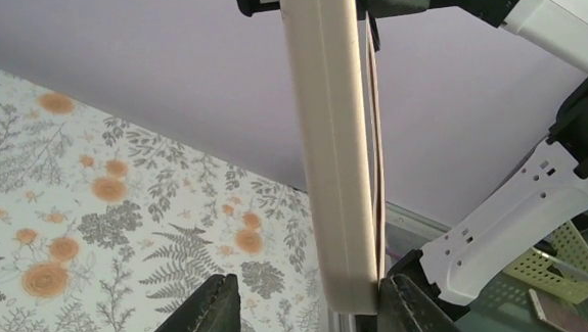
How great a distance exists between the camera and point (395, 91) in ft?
2.344

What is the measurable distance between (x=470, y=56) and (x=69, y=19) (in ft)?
2.016

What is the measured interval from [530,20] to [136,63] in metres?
0.581

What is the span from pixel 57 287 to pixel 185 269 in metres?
0.138

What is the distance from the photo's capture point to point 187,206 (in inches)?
24.17

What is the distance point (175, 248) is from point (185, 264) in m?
0.025

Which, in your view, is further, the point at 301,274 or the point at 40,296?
the point at 301,274

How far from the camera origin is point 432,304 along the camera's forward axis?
7.6cm

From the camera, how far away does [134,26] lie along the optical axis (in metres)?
0.653

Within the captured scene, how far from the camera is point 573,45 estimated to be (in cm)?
29.2

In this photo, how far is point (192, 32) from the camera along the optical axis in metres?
0.658

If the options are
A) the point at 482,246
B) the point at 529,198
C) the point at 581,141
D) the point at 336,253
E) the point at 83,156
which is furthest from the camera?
the point at 83,156

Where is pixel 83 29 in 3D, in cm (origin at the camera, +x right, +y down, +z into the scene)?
(-31.7, -20.7, 65.7)

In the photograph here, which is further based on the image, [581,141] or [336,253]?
[581,141]

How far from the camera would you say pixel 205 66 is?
693 millimetres

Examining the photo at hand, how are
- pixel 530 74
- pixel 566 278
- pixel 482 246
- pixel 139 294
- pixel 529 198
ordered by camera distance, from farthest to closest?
pixel 566 278 > pixel 530 74 > pixel 139 294 > pixel 482 246 > pixel 529 198

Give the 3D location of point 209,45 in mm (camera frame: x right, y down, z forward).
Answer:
(-130, -185, 671)

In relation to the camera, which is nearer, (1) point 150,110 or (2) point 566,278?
(1) point 150,110

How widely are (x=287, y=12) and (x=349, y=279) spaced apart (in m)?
0.055

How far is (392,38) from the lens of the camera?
66.0cm

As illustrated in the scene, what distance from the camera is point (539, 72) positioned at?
0.691 m

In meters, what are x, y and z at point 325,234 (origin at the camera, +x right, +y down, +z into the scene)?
(0.006, 0.013, 0.089)

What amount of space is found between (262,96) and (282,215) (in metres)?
0.195
